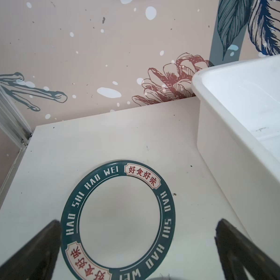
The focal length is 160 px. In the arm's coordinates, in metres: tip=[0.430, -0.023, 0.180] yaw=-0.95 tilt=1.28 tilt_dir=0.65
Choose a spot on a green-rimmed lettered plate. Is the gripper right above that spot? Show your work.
Green-rimmed lettered plate: pixel (118, 218)
Where the gripper would land: (150, 273)
Offset right in the image: about -0.049 m
Offset up in the image: about 0.069 m
Image right, in the arm's axes = (cos(yaw), sin(yaw)) = (cos(-0.95), sin(-0.95)) = (0.582, -0.813)
Image up, in the arm's axes = (-sin(yaw), cos(yaw)) = (0.813, 0.582)
Move = offset right * image right + offset up * image up = -0.049 * (0.582, -0.813) + 0.069 * (0.813, 0.582) = (0.028, 0.080) m
Target = tip + move = (0.430, -0.023) + (0.028, 0.080) = (0.458, 0.057) m
Distance to move = sqrt(0.028^2 + 0.080^2) = 0.085 m
Lined up (within 0.02 m)? 0.085 >= 0.02, so no
